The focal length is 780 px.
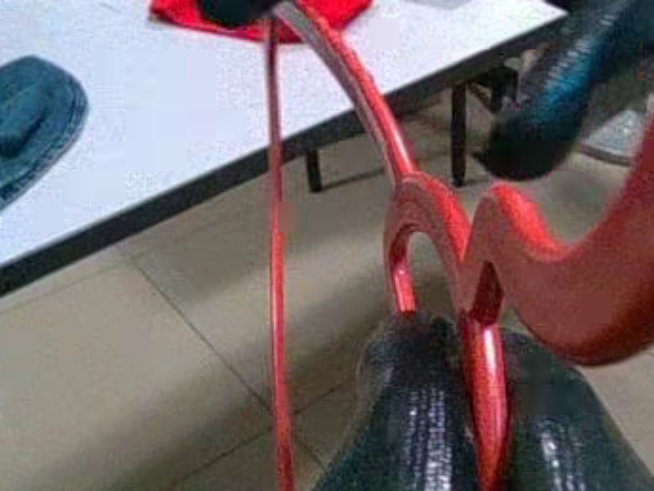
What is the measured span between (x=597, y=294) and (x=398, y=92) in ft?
1.425

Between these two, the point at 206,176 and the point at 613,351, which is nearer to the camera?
the point at 613,351

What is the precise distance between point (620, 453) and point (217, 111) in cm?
42.0

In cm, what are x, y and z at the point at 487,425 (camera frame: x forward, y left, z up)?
(7.0, -1.5, -1.7)

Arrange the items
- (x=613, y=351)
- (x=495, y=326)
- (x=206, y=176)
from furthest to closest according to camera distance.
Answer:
(x=206, y=176) > (x=495, y=326) > (x=613, y=351)

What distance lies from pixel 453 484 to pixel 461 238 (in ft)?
0.099

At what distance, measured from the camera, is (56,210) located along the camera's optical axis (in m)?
0.385

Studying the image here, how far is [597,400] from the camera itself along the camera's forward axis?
0.235 feet

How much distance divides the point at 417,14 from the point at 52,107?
0.270 m

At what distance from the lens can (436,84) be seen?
19.61 inches

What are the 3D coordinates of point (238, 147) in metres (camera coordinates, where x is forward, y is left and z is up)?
(0.425, 0.047, 0.053)

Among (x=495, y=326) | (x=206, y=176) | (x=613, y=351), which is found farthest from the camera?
(x=206, y=176)

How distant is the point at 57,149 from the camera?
43.2 centimetres

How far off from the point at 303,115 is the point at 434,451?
1.313 feet

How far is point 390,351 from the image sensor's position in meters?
0.077

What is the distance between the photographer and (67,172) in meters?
0.415

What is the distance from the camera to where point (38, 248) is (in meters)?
0.360

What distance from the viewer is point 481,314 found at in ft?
0.247

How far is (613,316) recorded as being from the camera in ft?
0.175

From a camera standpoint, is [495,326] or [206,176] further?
[206,176]

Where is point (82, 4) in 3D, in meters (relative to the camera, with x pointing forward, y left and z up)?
(0.633, 0.191, 0.190)
